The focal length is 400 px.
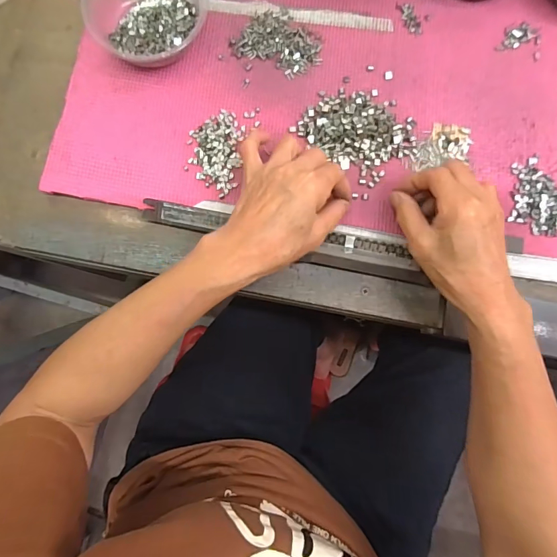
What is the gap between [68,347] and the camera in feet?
1.022

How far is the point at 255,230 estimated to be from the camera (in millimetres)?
300

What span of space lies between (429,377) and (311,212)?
0.343m

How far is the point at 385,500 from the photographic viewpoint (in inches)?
20.04

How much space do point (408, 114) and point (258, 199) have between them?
196 millimetres

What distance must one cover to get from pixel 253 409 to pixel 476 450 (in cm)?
27.0

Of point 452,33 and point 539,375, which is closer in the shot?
point 539,375

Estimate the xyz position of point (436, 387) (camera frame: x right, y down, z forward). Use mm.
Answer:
(197, 135, 545)

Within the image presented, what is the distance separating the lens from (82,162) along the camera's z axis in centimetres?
36.0

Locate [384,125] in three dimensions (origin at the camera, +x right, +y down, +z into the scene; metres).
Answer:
(0.101, -0.150, 0.385)

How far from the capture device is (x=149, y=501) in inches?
17.10

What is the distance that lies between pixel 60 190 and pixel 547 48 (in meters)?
0.507

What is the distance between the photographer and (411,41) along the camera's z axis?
15.83 inches

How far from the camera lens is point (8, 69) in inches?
14.67

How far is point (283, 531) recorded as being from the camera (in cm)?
31.1

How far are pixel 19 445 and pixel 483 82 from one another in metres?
0.512

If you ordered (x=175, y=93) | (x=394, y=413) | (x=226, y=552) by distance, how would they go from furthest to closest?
1. (x=394, y=413)
2. (x=175, y=93)
3. (x=226, y=552)

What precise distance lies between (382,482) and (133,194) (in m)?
0.444

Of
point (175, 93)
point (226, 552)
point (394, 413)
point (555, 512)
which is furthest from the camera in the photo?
point (394, 413)

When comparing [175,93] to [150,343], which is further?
[175,93]

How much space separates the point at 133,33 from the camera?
359mm

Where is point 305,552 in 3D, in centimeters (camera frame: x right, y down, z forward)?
(1.7, 19.4, 30.4)

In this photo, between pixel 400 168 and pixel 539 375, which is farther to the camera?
pixel 400 168
